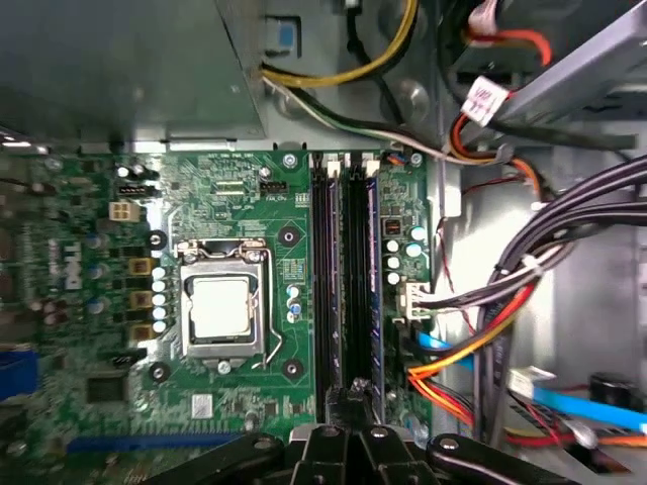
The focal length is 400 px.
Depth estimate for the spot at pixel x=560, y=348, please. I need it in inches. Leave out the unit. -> 10.0
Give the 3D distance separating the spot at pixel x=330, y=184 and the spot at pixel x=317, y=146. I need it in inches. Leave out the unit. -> 1.2
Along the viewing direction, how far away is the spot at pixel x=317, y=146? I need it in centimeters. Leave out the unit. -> 23.8
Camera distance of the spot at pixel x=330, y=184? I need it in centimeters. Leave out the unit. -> 22.4
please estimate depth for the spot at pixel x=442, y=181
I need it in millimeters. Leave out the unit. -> 238
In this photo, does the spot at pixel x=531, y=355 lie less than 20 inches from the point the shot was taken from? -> Yes
